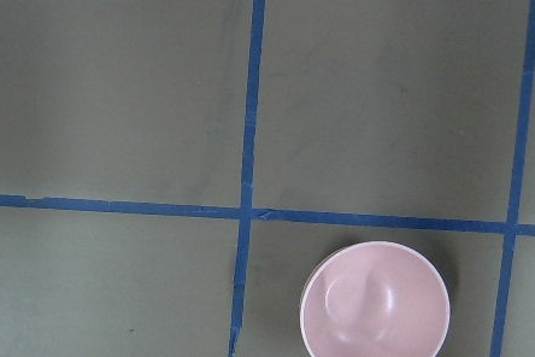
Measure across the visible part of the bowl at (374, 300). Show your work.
Physical size: about 11.7 cm
Edge pixels: (300, 315), (448, 315)
Size in the image = 448 - 300 = 148 px
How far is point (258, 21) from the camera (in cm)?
46.9
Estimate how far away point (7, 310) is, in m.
0.490
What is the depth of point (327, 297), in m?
0.496
